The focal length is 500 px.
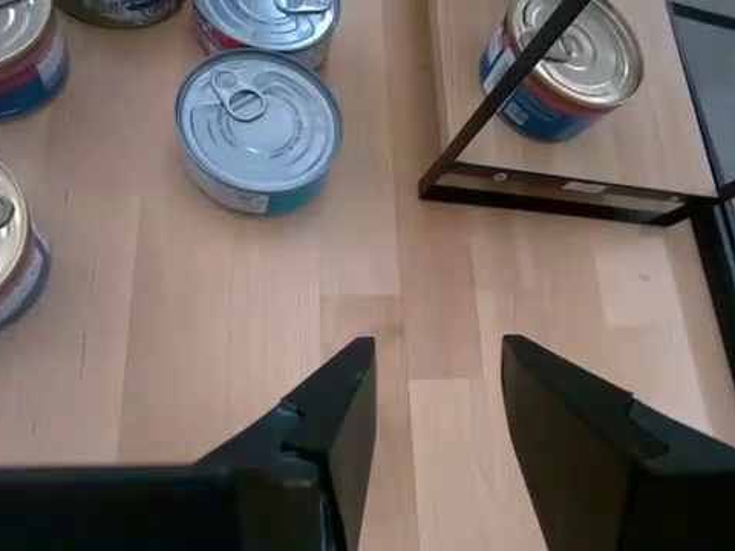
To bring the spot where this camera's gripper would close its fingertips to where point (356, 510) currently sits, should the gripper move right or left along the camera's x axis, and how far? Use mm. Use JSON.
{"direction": "left", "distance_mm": 18}

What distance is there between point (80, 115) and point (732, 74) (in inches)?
90.93

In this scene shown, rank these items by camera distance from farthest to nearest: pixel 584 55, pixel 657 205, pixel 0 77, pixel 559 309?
pixel 657 205
pixel 559 309
pixel 584 55
pixel 0 77

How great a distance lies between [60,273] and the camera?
244 millimetres

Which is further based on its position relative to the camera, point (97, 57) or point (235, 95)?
point (97, 57)

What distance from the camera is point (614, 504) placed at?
6.1cm

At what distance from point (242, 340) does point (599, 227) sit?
9.80 inches

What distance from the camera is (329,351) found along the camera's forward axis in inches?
10.48

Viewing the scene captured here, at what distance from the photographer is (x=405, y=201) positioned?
0.307 metres

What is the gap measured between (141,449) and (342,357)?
0.178 meters

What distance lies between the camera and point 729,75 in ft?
5.998

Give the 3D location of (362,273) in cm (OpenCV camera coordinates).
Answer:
(-0.3, -0.1, 28.5)

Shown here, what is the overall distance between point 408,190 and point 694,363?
0.225 meters

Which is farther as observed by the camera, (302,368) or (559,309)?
(559,309)

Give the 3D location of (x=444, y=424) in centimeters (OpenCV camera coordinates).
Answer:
(4.2, 8.1, 27.0)

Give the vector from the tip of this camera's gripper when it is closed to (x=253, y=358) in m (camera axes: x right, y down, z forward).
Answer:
(-0.073, 0.024, 0.146)

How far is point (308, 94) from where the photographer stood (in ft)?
0.901

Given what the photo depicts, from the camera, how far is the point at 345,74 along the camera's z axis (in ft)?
1.066

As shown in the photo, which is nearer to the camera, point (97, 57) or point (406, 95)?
point (97, 57)

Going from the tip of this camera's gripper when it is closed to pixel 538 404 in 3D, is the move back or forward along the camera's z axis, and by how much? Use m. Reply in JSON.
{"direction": "back", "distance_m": 0.024}

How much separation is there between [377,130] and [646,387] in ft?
0.780

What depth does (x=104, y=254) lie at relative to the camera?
0.252 metres

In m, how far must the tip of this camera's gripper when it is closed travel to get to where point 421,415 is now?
0.170

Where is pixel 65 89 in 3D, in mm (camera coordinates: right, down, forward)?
(-161, -99, 273)

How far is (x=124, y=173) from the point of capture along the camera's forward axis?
10.52 inches

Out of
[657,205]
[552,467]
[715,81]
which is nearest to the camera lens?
[552,467]
